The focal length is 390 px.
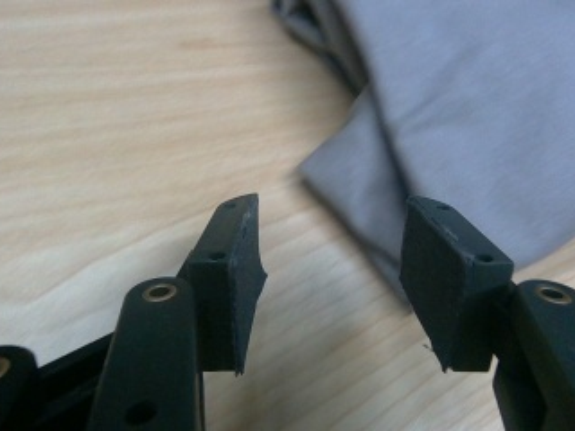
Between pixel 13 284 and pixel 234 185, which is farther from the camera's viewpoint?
pixel 234 185

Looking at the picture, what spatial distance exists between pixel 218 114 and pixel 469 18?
0.110m

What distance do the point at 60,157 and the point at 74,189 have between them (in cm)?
1.6

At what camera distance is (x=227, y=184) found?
5.57 inches

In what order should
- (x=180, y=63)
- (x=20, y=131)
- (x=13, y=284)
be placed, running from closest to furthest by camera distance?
(x=13, y=284) < (x=20, y=131) < (x=180, y=63)

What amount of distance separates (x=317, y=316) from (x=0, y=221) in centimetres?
10.1

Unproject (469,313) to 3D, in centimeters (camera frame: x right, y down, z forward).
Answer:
(3.5, 1.9, 7.3)

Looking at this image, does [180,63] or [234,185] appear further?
[180,63]

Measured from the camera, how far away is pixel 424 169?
11.5 centimetres

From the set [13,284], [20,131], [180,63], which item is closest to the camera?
[13,284]

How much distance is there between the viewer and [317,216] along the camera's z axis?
139mm

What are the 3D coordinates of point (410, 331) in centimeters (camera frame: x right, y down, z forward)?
(3.8, 3.6, 12.0)

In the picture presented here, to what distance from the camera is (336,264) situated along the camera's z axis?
5.10 inches

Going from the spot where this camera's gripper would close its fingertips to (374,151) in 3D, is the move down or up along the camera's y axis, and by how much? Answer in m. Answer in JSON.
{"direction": "up", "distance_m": 0.028}

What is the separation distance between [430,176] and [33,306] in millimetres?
117

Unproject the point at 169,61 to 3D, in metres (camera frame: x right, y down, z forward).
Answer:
(-0.053, -0.069, 0.176)

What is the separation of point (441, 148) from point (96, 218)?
0.111 m

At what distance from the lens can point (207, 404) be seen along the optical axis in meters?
0.100

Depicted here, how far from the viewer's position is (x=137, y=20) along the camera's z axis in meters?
0.189

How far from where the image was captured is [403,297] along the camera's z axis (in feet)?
0.407

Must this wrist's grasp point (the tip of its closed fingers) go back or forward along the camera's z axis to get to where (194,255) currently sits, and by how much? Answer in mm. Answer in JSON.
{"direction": "back", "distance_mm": 39}

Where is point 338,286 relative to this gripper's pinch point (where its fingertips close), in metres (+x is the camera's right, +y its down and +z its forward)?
(0.004, 0.015, 0.012)

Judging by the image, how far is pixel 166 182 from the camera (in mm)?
137

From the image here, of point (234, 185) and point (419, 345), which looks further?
point (234, 185)

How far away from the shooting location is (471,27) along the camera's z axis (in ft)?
0.499

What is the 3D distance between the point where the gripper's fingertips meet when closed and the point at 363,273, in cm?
2.4

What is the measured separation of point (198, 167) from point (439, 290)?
96 millimetres
